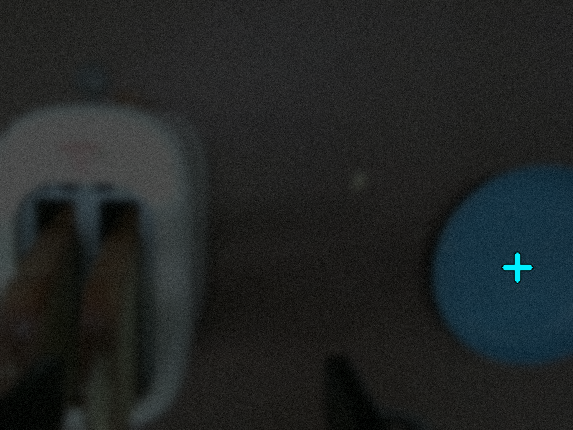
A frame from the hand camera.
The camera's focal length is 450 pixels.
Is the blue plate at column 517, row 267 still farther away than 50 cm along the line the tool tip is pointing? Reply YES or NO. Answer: NO
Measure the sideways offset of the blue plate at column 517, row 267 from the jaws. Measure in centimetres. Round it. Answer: right 31 cm
